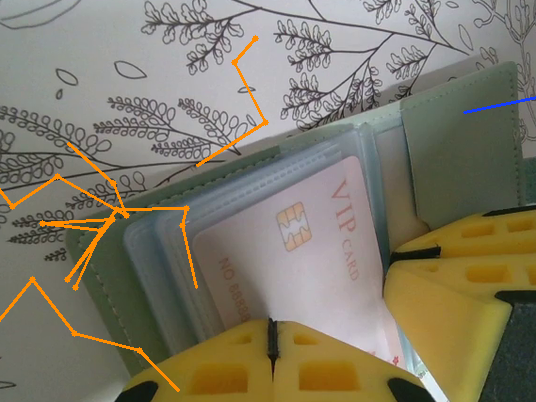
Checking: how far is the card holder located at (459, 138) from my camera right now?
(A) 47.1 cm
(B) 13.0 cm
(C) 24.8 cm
(B)
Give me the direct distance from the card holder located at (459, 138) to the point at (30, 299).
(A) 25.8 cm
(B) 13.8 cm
(B)
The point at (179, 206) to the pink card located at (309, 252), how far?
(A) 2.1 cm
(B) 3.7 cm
(B)
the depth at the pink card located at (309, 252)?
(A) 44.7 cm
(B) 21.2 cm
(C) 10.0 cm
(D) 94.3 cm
(C)
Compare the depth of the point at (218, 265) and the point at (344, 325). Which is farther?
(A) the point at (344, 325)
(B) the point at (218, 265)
(A)
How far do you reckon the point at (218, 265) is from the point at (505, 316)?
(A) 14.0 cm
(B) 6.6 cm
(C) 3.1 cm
(B)
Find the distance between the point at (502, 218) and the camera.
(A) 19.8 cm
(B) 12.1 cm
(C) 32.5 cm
(B)
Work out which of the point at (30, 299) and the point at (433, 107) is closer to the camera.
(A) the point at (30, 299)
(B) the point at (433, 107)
(A)
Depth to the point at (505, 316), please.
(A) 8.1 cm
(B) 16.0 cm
(A)
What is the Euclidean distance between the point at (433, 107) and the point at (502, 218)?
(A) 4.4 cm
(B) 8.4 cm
(A)
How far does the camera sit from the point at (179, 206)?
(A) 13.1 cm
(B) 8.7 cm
(B)
